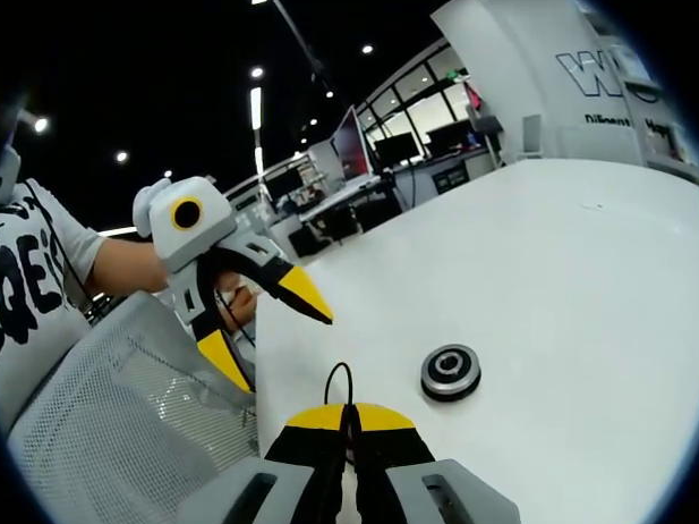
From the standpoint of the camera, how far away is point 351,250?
0.536 metres

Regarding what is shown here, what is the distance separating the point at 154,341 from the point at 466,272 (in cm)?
37.0

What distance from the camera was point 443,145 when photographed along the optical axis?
2.361 metres

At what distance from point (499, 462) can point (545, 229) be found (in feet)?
1.043

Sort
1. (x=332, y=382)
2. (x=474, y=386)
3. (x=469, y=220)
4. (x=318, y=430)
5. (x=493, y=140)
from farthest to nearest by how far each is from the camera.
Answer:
(x=493, y=140)
(x=469, y=220)
(x=332, y=382)
(x=474, y=386)
(x=318, y=430)

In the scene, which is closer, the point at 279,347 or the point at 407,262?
the point at 279,347

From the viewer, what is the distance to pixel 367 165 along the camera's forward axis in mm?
661

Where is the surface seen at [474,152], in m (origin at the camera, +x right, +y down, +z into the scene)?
(1.181, -1.078, 1.916)

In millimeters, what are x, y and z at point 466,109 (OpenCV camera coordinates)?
(1232, -1673, 1980)

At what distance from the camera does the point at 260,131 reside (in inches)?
123.29

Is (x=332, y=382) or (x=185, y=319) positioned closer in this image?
(x=185, y=319)

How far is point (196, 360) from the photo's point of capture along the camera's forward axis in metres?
0.224

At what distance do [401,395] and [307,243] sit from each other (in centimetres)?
350.2

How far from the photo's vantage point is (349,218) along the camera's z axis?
3.263 meters

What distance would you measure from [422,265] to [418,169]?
177.5 cm

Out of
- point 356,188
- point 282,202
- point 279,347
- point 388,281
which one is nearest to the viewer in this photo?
point 279,347

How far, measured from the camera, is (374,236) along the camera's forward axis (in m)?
0.562

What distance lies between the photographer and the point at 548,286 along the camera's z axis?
175 millimetres

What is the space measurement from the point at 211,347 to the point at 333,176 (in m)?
4.680

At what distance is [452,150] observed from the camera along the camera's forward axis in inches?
84.34

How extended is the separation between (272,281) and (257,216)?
4.489m

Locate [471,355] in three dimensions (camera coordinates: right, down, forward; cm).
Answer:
(8.4, 6.2, 13.9)

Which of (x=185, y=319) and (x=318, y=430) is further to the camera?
(x=185, y=319)
